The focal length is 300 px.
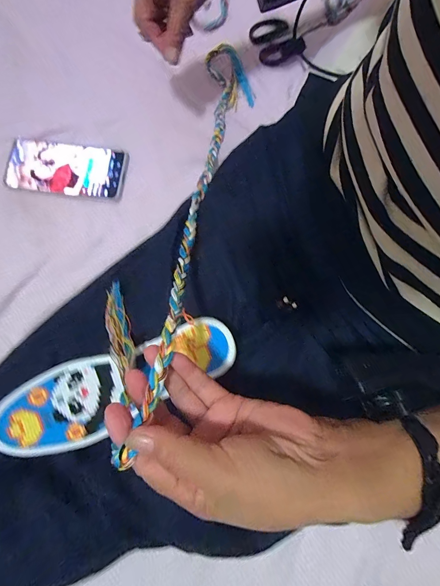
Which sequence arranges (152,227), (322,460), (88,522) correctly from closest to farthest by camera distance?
(322,460)
(88,522)
(152,227)

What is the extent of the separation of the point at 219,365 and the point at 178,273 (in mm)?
98

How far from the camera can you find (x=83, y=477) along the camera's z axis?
287 mm

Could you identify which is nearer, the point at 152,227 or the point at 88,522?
the point at 88,522

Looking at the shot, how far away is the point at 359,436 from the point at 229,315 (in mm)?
165

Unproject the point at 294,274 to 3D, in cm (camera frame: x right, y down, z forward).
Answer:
(7.8, -2.0, 31.4)

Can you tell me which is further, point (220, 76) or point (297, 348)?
point (220, 76)

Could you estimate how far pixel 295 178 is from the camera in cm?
30.5

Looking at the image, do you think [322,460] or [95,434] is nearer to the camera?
[322,460]

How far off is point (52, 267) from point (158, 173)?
19.3cm

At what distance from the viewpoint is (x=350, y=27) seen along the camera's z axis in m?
0.386

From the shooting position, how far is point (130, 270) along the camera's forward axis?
0.377m

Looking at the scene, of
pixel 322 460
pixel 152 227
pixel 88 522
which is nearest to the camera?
pixel 322 460

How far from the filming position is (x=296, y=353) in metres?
0.309

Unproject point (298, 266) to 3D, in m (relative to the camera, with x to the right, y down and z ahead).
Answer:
(0.083, -0.029, 0.312)

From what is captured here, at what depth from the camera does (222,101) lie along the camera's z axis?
42.2 centimetres

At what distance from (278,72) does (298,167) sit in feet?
0.770

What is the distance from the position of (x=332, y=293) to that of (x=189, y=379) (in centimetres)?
17.1

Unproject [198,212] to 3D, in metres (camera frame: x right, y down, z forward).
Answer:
(-0.023, -0.092, 0.335)

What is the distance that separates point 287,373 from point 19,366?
0.994ft

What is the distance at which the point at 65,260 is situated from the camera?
1.321 ft

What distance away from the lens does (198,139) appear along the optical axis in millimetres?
425

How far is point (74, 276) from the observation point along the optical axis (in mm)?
395
